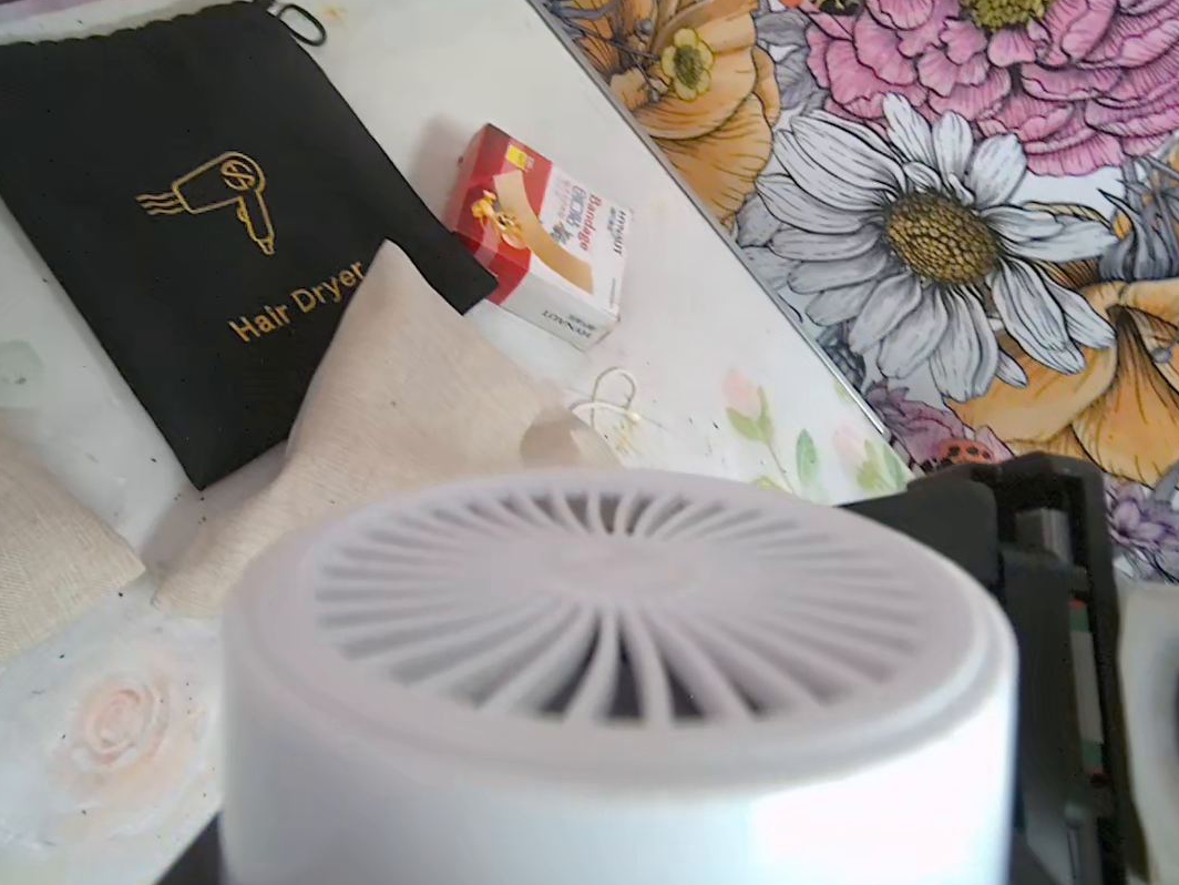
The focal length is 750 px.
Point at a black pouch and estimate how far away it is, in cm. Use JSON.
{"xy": [207, 197], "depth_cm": 44.4}
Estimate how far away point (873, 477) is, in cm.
70.9
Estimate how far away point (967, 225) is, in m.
0.693
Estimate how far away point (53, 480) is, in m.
0.315
